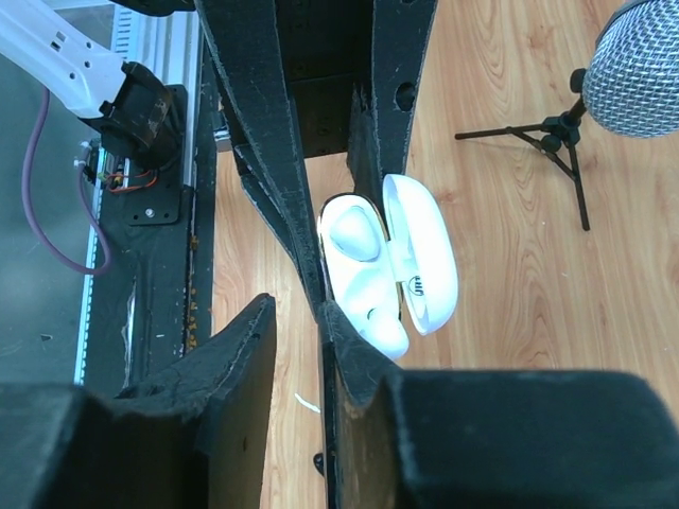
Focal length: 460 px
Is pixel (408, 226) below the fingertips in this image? No.
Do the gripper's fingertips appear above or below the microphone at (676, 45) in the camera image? In the camera image, the gripper's fingertips are below the microphone at (676, 45).
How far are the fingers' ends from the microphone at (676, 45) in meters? Distance is 0.154 meters.
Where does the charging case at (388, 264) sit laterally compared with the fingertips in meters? 0.031 meters to the right or so.
